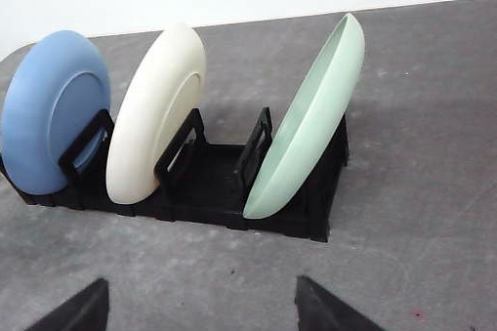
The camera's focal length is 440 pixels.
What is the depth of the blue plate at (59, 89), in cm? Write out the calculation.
Actual size ≈ 18.1 cm
Opposite edges: (11, 179), (90, 42)
Apparent size = √((90 − 11)² + (179 − 42)²) = 158 px
Depth = focal length × actual size / apparent size = 440 × 18.1 / 158 = 50.4 cm
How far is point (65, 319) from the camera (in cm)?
9.8
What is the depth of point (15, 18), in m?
1.001
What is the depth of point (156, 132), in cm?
40.1
